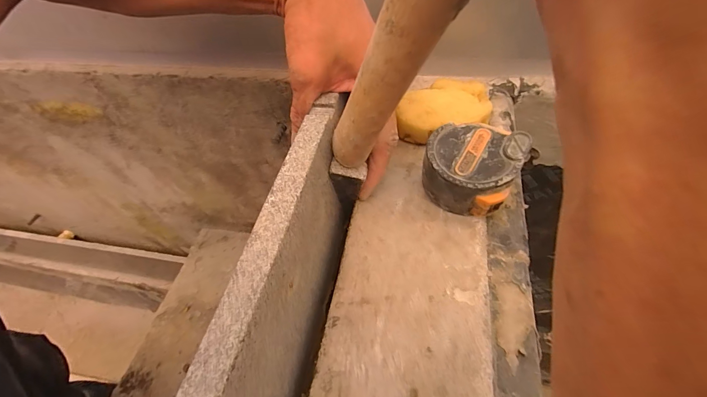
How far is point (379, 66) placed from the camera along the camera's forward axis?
14.4 cm

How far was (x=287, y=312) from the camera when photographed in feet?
0.606

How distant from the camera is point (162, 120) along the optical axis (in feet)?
1.637

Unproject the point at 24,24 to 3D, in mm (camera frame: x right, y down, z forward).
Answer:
(-425, -226, 418)

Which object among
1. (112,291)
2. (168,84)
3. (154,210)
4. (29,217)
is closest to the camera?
(168,84)

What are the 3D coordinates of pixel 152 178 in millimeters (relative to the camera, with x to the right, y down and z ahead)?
(-411, -41, 661)

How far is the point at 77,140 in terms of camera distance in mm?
593

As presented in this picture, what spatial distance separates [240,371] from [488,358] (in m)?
0.141

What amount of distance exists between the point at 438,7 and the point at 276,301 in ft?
0.489

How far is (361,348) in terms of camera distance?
202mm

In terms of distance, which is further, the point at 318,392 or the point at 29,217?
the point at 29,217

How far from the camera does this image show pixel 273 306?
0.540 feet

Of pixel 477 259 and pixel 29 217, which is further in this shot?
pixel 29 217

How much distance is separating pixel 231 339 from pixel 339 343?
0.284ft

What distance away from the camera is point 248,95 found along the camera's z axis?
0.420 meters

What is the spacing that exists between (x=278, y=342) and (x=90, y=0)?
31.4 centimetres

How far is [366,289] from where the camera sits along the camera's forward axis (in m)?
0.224

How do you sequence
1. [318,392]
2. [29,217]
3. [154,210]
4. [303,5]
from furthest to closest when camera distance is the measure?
[29,217], [154,210], [303,5], [318,392]

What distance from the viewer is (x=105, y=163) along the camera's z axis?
644mm

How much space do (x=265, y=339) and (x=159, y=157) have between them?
21.64 inches

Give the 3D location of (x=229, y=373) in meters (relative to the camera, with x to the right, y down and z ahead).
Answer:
(-0.050, 0.070, 0.130)

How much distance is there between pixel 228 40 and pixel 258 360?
0.372 m

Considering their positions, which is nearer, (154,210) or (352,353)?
(352,353)
